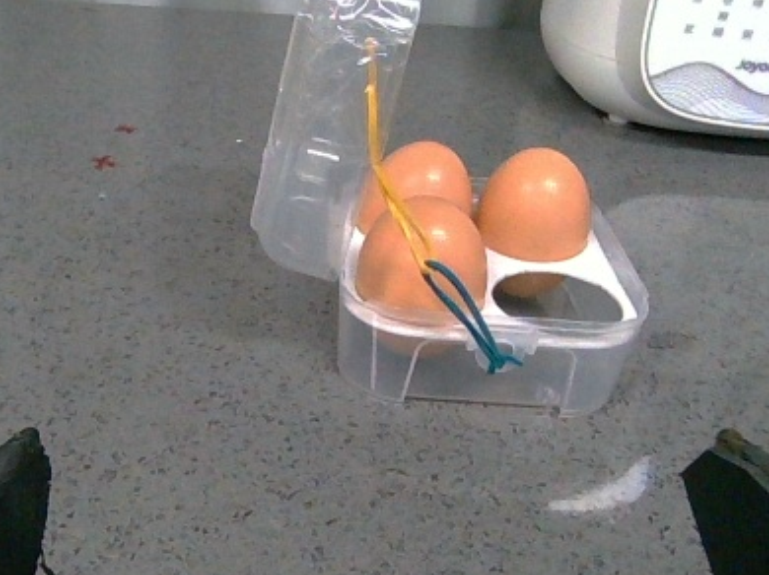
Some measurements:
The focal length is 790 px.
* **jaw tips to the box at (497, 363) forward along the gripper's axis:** 4 inches
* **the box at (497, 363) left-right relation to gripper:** right
